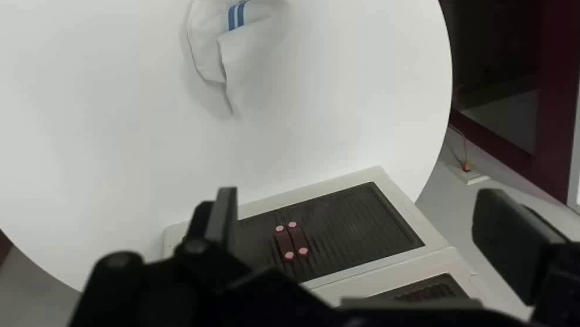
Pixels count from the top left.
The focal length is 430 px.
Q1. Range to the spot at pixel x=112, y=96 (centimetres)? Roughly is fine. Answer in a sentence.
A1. From where the picture was taken, the spot at pixel x=112, y=96 is about 68 centimeters away.

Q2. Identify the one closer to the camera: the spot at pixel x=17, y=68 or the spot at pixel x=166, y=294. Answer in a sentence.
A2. Between the spot at pixel x=17, y=68 and the spot at pixel x=166, y=294, the one closer to the camera is the spot at pixel x=166, y=294.

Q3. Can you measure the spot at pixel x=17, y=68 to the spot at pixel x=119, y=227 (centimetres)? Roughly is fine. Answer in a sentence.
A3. Between the spot at pixel x=17, y=68 and the spot at pixel x=119, y=227, the distance is 32 centimeters.

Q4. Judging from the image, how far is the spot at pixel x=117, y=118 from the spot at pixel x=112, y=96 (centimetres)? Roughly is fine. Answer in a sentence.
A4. The spot at pixel x=117, y=118 and the spot at pixel x=112, y=96 sit about 4 centimeters from each other.

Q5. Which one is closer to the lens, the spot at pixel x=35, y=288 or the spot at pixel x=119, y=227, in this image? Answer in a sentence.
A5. Of the spot at pixel x=119, y=227 and the spot at pixel x=35, y=288, the one nearer the lens is the spot at pixel x=119, y=227.

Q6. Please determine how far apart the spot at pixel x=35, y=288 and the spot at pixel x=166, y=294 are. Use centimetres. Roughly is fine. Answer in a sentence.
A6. Measured point to point, the spot at pixel x=35, y=288 and the spot at pixel x=166, y=294 are 149 centimeters apart.

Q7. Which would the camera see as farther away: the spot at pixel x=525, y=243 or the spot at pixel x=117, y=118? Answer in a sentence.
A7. When the spot at pixel x=525, y=243 and the spot at pixel x=117, y=118 are compared by camera distance, the farther is the spot at pixel x=117, y=118.

